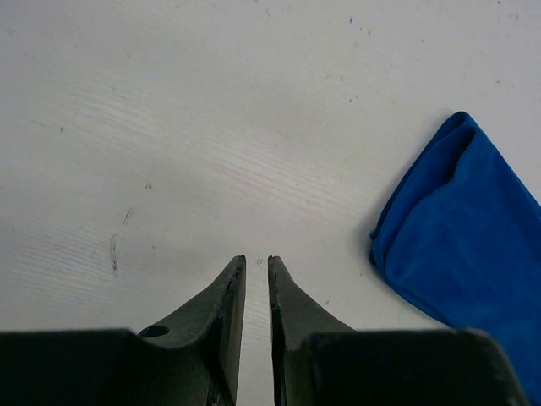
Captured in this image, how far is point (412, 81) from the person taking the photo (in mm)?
277

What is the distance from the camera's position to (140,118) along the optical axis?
0.215m

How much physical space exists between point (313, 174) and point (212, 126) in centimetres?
8.2

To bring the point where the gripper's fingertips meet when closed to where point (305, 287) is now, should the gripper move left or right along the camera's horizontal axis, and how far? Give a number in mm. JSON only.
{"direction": "right", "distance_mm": 31}

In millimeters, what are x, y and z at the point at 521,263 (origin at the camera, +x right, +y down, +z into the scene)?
(229, 54, 303)

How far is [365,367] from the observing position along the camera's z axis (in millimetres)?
31

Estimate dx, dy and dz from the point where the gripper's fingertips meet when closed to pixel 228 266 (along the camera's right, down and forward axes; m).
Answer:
(-0.010, -0.001, -0.022)

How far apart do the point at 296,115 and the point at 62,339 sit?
0.232 meters

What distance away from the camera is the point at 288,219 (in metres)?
0.246

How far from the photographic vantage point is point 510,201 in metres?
0.294

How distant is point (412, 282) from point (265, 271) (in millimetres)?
123

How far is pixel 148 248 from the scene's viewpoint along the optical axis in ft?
0.714

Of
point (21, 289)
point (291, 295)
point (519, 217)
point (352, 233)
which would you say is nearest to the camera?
point (291, 295)

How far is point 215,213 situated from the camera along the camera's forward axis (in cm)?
23.0

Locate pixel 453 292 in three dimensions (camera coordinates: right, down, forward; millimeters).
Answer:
(153, 75, 282)

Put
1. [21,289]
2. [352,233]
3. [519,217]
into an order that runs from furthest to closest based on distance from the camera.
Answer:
[519,217] → [352,233] → [21,289]

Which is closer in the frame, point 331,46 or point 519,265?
point 331,46

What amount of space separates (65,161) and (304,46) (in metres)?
0.184

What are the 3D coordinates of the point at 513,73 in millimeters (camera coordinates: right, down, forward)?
(226, -126, 310)

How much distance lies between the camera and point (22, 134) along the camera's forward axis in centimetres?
19.6

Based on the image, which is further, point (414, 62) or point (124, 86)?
point (414, 62)

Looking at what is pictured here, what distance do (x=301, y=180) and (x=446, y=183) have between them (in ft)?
0.417

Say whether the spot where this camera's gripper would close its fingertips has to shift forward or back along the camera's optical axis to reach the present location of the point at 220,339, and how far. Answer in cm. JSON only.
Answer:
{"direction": "back", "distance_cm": 7.8}

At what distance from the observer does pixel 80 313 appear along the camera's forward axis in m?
0.206

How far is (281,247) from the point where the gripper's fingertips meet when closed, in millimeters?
97

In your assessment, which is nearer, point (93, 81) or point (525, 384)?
point (93, 81)

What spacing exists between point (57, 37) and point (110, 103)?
0.048 m
